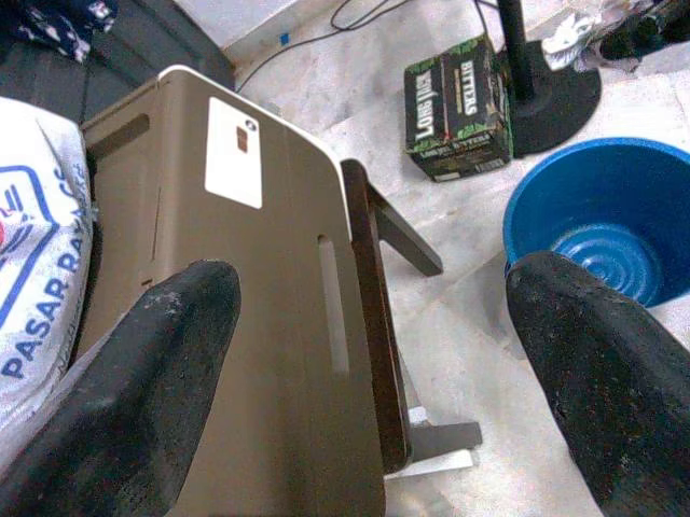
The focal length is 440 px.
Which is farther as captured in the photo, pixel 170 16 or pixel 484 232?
pixel 170 16

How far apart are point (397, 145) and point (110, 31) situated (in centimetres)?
70.9

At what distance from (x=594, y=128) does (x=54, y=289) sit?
954mm

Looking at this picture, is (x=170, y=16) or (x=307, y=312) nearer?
(x=307, y=312)

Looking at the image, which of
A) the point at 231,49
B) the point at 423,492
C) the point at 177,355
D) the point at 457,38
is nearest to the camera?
the point at 177,355

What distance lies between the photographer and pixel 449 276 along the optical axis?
92.7 centimetres

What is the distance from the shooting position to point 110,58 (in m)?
0.962

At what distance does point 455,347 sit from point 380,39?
0.868m

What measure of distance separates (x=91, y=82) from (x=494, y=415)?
3.388 feet

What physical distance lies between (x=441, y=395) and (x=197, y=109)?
0.707 metres

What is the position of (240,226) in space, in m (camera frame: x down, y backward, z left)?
(-0.025, -0.337, 0.082)

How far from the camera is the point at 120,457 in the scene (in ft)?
0.188

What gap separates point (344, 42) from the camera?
1.275 metres

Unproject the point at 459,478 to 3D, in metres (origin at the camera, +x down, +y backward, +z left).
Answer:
(0.401, -0.801, -0.205)

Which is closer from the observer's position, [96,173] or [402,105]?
[96,173]

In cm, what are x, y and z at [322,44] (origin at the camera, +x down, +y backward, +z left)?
(-64.8, -131.2, 7.5)

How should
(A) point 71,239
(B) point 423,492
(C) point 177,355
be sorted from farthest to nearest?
(B) point 423,492
(A) point 71,239
(C) point 177,355

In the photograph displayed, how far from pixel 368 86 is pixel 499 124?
0.462 meters

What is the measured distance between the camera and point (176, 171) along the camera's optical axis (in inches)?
12.54

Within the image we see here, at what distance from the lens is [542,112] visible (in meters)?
0.918

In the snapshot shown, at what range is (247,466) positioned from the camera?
10.47 inches

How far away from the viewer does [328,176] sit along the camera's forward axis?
18.33 inches

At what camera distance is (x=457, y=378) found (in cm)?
85.6
